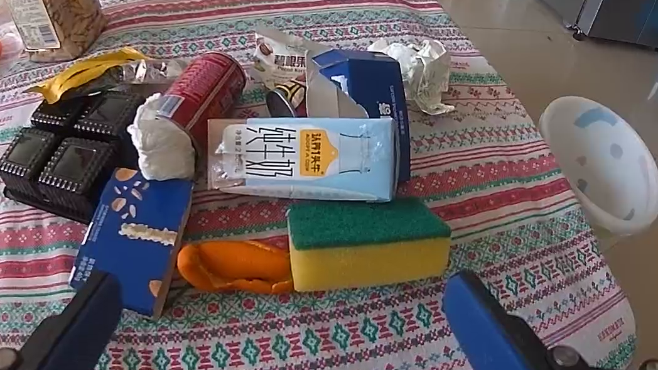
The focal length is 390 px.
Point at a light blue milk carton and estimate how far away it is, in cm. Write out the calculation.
Pixel: (306, 158)
Endpoints: (208, 159), (394, 159)
Size in pixels = 394 - 208 = 186 px
Actual size ≈ 11.5 cm
Distance from the camera = focal length * actual size / size in pixels = 390 * 11.5 / 186 = 24.1 cm
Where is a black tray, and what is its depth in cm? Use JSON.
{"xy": [67, 155], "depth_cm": 24.6}
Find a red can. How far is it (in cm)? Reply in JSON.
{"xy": [205, 89], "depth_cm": 27.7}
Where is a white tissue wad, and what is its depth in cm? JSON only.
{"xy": [164, 146], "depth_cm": 23.6}
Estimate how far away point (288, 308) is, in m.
0.22
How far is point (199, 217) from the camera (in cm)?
26.2
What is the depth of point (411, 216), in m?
0.21
